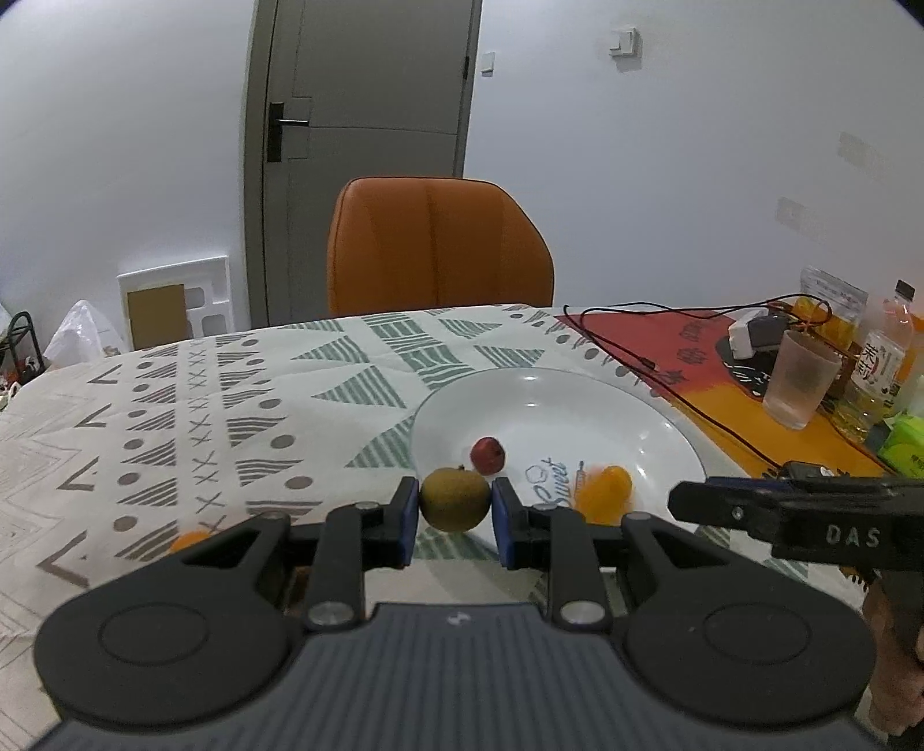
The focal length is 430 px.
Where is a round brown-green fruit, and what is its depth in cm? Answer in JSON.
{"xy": [455, 507], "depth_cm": 12.9}
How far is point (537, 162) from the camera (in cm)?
122.8
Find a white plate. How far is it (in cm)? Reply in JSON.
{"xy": [578, 399], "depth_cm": 34.4}
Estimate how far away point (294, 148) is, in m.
1.30
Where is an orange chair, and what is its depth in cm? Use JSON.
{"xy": [439, 243], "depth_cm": 79.0}
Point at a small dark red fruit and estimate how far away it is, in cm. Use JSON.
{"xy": [488, 455], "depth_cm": 27.8}
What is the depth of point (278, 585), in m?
0.08
